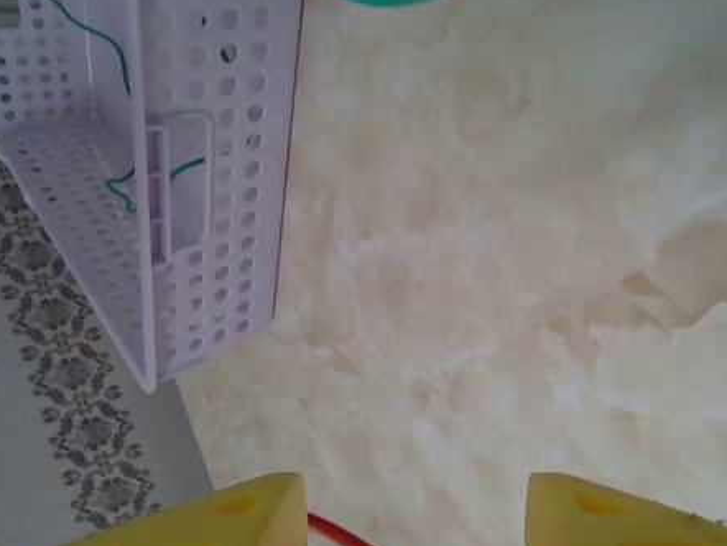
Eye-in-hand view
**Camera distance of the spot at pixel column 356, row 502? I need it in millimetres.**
The spot at pixel column 356, row 502 sits about 380 millimetres away.

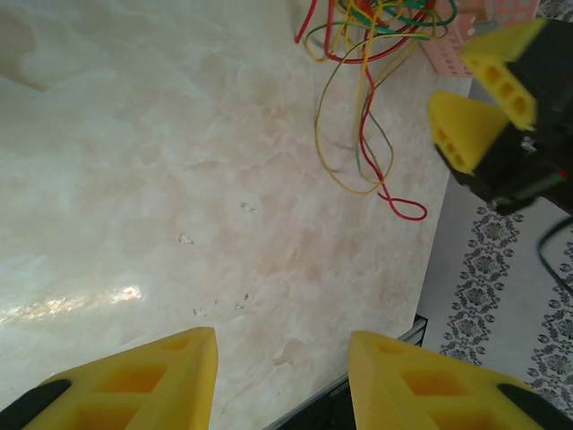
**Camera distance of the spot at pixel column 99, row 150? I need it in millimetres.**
The spot at pixel column 99, row 150 sits about 167 millimetres away.

